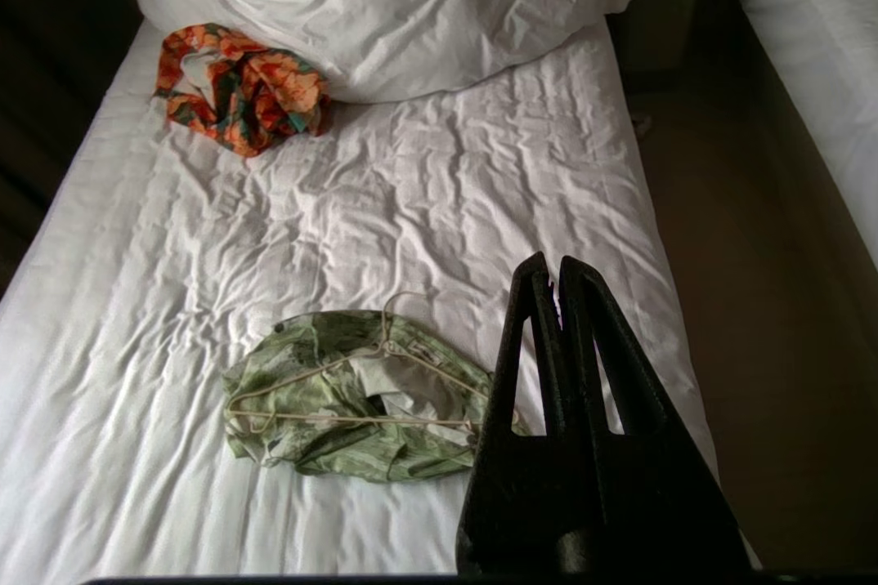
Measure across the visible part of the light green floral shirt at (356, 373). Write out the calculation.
Physical span ≈ 24.9 cm
Edges: (345, 475), (364, 310)
Span in pixels = sqrt((364 - 345)^2 + (475 - 310)^2) = 166 px
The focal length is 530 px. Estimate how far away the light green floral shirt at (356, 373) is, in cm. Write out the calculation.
Depth = focal length * physical span / span in pixels = 530 * 24.9 / 166 = 79.5 cm
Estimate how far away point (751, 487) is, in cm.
126.7
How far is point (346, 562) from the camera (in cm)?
67.3
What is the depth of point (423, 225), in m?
0.956
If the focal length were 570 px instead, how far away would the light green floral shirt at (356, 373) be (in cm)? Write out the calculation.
Depth = focal length * physical span / span in pixels = 570 * 24.9 / 166 = 85.5 cm
